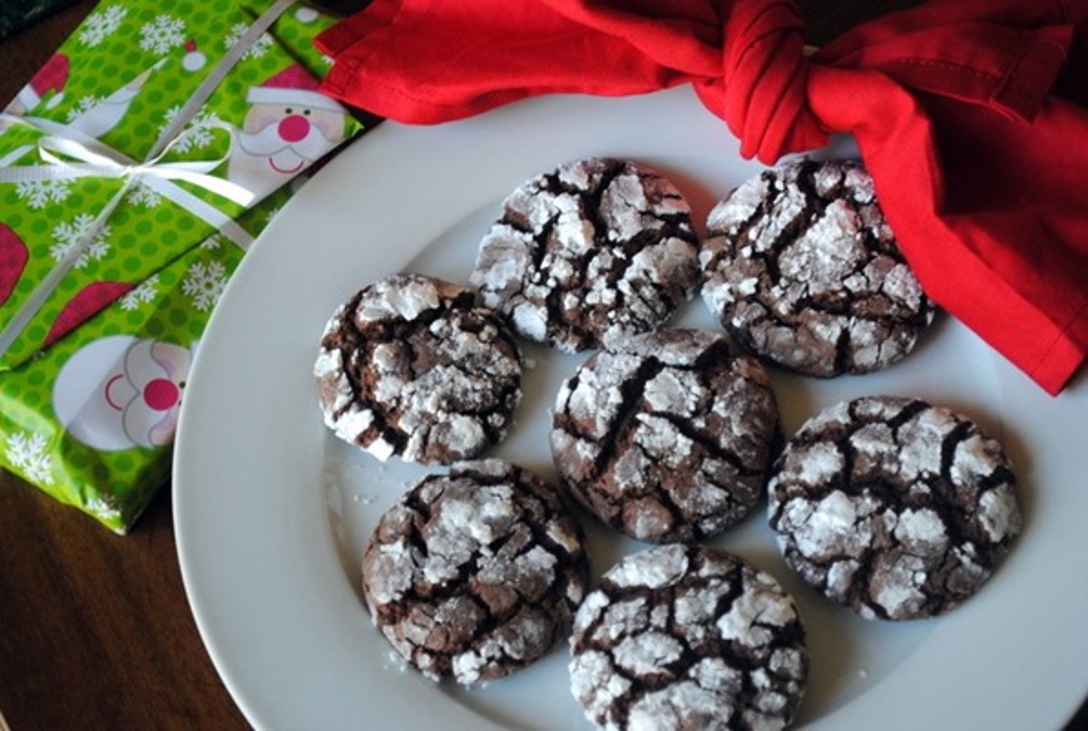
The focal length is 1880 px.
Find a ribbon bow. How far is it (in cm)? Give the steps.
Position in the image: (126, 167)
Edge pixels: (0, 170), (252, 194)
Size in pixels = sqrt((252 - 0)^2 + (194 - 170)^2) = 253 px
Actual size: about 7.4 cm
Distance from the camera = focal length * actual size / size in pixels = 1880 * 7.4 / 253 = 55.0 cm
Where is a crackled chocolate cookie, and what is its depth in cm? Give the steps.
Position in the image: (893, 507)
Edge pixels: (769, 487), (1019, 527)
Size in pixels = sqrt((1019 - 769)^2 + (527 - 487)^2) = 253 px
Actual size: about 6.2 cm
Distance from the camera = focal length * actual size / size in pixels = 1880 * 6.2 / 253 = 46.1 cm
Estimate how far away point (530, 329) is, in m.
0.50
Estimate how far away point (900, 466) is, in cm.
46.5
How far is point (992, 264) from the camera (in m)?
0.47
